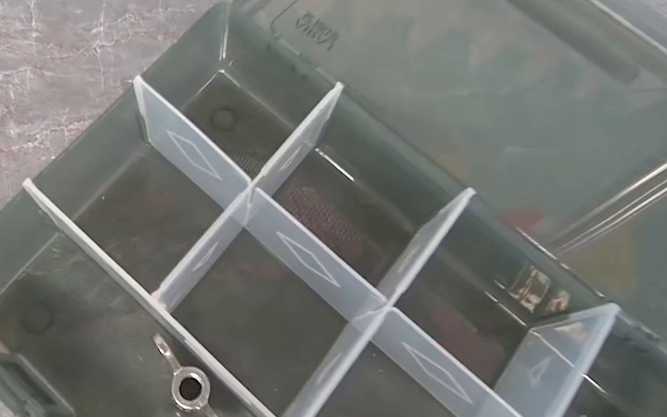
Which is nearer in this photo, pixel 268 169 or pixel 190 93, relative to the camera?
pixel 268 169

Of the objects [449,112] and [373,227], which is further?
[449,112]

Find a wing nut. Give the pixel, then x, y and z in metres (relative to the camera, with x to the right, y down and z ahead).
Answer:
(189,386), at (-0.067, 0.077, 0.217)

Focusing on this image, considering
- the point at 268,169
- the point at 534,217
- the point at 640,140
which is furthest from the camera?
the point at 640,140

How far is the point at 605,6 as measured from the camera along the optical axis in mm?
366

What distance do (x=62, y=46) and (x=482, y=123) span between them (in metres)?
0.252

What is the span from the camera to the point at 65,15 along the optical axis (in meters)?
0.279

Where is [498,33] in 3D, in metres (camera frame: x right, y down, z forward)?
(0.097, -0.101, 0.348)

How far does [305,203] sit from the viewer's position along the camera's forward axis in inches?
10.76

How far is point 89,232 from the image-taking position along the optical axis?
0.772 feet

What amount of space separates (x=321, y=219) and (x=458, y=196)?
2.71 inches

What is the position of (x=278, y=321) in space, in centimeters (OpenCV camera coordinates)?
(-2.9, 5.4, 24.8)

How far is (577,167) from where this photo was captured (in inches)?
12.92

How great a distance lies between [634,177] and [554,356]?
142 millimetres

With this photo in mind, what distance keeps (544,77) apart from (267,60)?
0.586 ft

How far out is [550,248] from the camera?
306 mm

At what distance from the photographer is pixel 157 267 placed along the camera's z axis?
241 millimetres

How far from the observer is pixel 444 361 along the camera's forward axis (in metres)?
0.212
